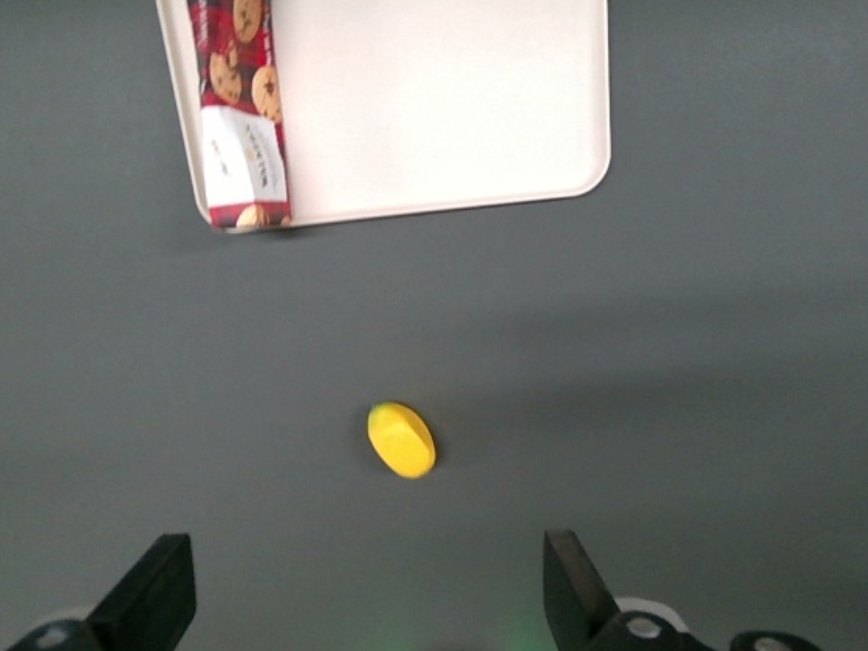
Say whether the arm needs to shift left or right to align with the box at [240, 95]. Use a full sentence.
To center on the box at [240, 95], the arm must translate left.

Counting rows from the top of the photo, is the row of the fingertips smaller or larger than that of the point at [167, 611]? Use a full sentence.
The row number is smaller for the fingertips.

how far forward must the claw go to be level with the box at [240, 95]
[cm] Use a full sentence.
Moving straight along its axis, the tool tip reaches the level of the box at [240, 95] after 35.8 cm.

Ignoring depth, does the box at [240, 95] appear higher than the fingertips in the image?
Yes.

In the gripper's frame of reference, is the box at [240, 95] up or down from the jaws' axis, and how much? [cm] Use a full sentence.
In the gripper's own frame, the vertical correction needed to align with the box at [240, 95] is 19.6 cm up.

